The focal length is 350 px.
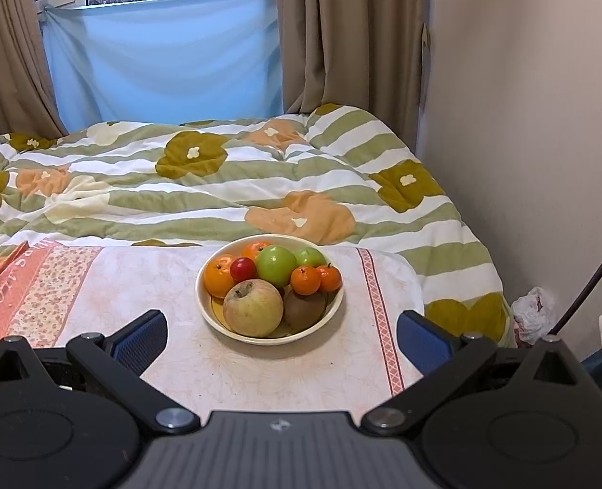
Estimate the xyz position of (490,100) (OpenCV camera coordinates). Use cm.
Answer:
(63.0, -45.9, 99.4)

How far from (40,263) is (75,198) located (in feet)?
1.799

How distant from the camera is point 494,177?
1049 mm

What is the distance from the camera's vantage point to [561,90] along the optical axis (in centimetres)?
67.0

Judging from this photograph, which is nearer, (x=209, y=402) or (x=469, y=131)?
(x=209, y=402)

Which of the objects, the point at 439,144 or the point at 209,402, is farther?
the point at 439,144

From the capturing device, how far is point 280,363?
425mm

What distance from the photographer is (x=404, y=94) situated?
1.469 meters

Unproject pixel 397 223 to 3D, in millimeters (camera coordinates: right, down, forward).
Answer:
(254, -53, 919)

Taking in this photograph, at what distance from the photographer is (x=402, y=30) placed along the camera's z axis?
129.6cm

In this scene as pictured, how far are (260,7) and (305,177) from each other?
35.82 inches

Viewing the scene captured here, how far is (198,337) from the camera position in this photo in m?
0.447

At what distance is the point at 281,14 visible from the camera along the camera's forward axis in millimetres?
1205

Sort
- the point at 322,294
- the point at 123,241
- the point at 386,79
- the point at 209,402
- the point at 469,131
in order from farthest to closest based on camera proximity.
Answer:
the point at 386,79 → the point at 469,131 → the point at 123,241 → the point at 322,294 → the point at 209,402

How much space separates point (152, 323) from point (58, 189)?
3.949 ft

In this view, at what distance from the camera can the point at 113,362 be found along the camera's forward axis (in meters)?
0.074

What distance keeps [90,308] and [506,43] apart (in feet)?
4.043

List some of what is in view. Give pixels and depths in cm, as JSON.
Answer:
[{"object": "small red fruit", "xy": [243, 267], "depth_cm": 45.3}, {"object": "shiny green apple", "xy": [276, 262], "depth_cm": 45.8}, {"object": "big yellowish apple", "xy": [253, 307], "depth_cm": 40.4}, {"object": "bowl", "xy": [207, 305], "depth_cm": 46.8}, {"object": "brown kiwi", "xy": [306, 311], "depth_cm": 44.4}, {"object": "pale flowered cloth", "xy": [33, 288], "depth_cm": 48.7}]
